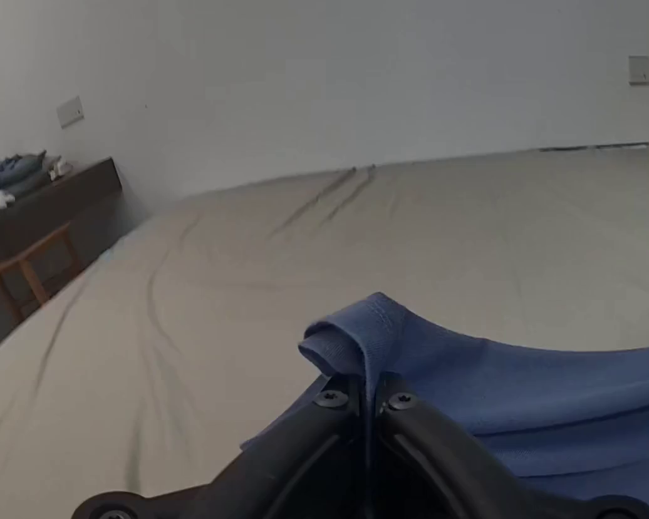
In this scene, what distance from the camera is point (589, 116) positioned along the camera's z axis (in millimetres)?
840

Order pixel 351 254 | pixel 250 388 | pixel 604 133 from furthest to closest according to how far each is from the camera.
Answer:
1. pixel 604 133
2. pixel 351 254
3. pixel 250 388

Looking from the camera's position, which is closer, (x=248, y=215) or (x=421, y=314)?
(x=421, y=314)

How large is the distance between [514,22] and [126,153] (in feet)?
4.662

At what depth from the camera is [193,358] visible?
476 millimetres

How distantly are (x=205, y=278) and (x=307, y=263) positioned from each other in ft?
0.672

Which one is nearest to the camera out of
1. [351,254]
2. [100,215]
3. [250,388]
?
[250,388]

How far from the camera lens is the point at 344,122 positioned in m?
1.022

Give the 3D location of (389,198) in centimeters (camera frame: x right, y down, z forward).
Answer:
(15.4, -14.5, 82.5)

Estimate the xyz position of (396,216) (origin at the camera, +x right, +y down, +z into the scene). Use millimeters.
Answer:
(151, -90, 730)

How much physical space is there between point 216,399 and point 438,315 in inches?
11.62

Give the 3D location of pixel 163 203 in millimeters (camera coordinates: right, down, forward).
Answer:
(-634, -206, 1302)

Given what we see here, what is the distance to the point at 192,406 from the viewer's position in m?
0.396

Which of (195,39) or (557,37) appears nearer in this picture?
(557,37)

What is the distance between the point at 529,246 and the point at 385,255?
244mm

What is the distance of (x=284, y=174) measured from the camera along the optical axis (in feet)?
3.767

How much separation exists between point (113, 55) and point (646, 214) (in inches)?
64.89

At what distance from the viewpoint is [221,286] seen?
0.636 meters

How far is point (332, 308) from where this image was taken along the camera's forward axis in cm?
51.1

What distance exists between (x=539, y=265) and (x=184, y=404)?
524 mm

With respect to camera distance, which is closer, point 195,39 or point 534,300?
point 534,300

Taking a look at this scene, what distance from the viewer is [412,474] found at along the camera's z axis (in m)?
0.073

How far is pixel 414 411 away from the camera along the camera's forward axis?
0.085 metres
